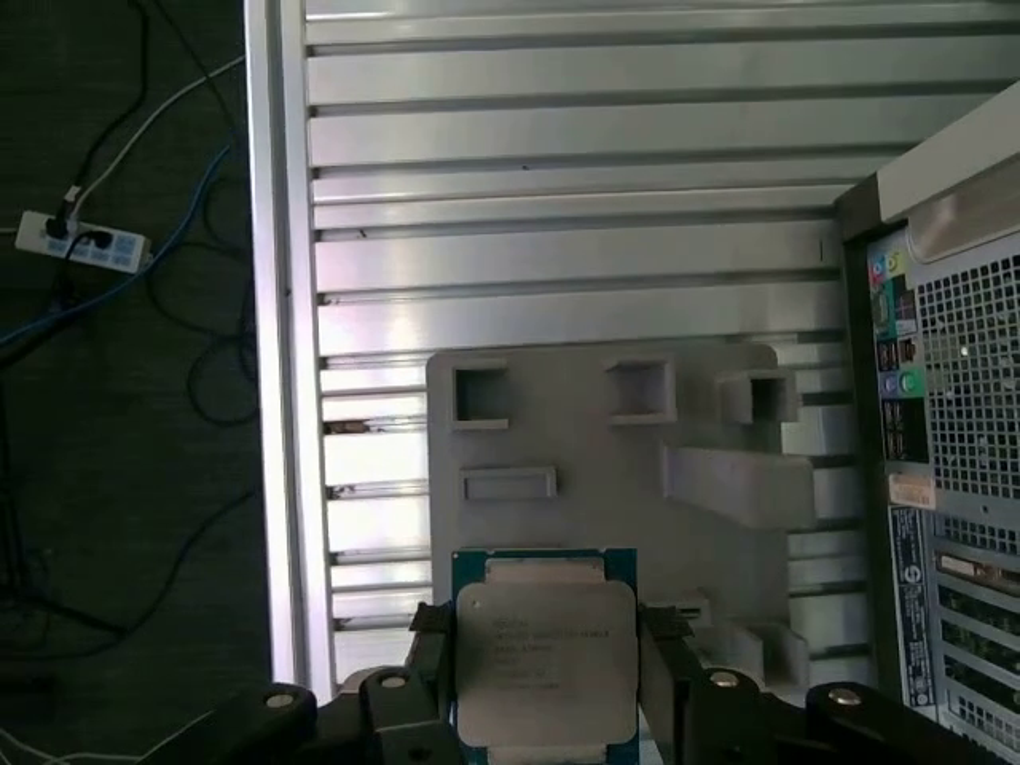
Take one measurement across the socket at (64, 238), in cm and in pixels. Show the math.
True span ~ 24.2 cm
Opposite edges: (19, 229), (149, 257)
Apparent span = sqrt((149 - 19)**2 + (257 - 229)**2) = 133 px
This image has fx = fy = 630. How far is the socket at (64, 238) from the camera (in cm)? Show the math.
Distance from the camera = focal length * true span / apparent span = 630 * 24.2 / 133 = 114.6 cm
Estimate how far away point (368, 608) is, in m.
0.383
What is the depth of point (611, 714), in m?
0.141
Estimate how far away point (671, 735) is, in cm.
11.3
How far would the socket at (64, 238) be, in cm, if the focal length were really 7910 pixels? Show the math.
Distance from the camera = focal length * true span / apparent span = 7910 * 24.2 / 133 = 1439.3 cm
